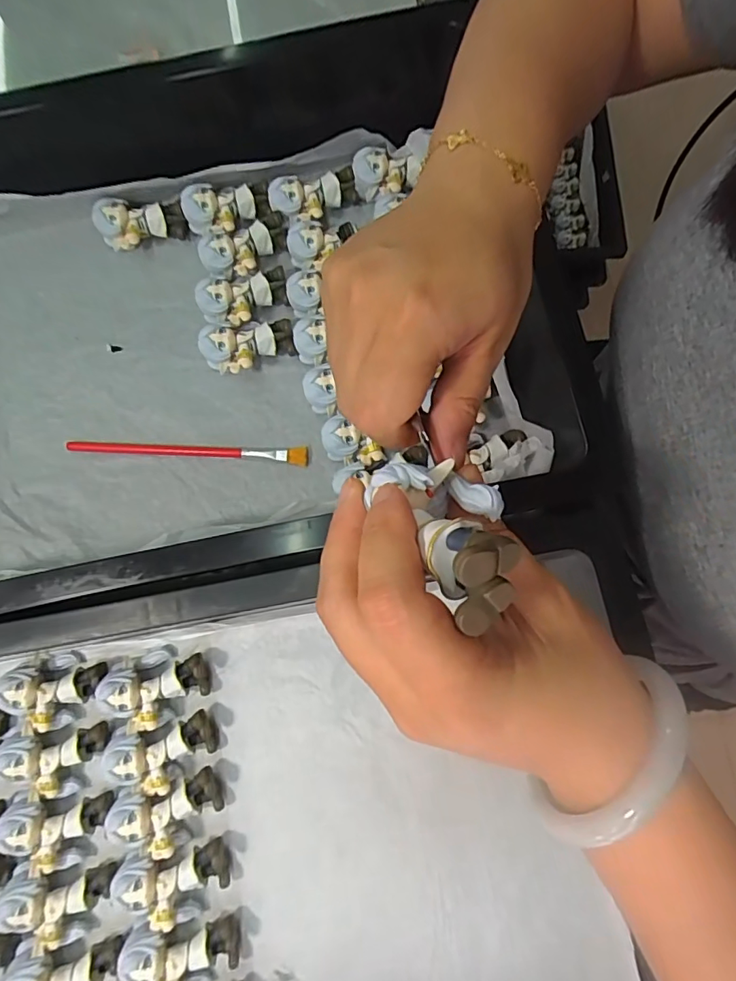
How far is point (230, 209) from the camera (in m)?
0.351
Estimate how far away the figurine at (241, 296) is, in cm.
35.3
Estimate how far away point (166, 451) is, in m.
0.344
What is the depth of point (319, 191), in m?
0.356
